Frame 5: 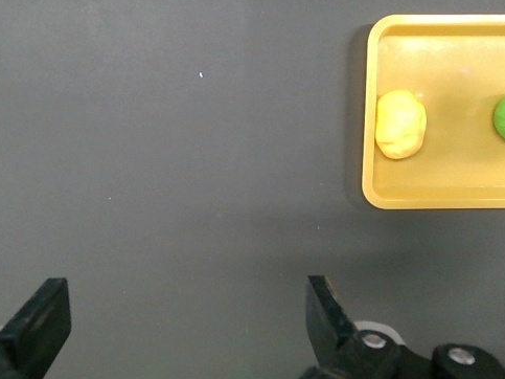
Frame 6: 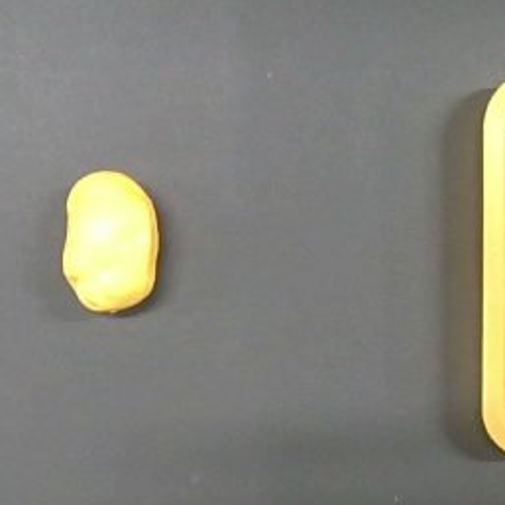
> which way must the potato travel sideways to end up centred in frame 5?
left
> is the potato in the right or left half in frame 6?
left
